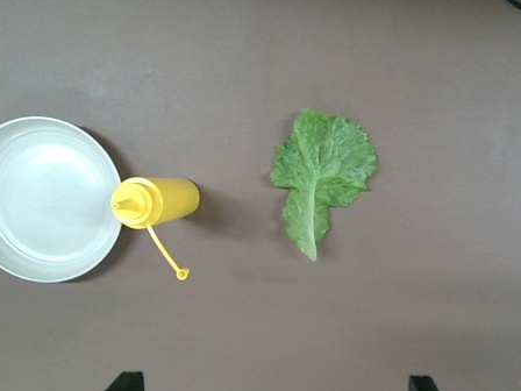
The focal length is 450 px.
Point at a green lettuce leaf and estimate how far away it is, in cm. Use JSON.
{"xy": [319, 173], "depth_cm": 52.7}
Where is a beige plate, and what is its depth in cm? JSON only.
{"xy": [34, 198], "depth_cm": 55.3}
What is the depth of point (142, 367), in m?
0.579
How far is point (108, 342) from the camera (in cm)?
57.7
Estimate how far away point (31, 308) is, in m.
0.575
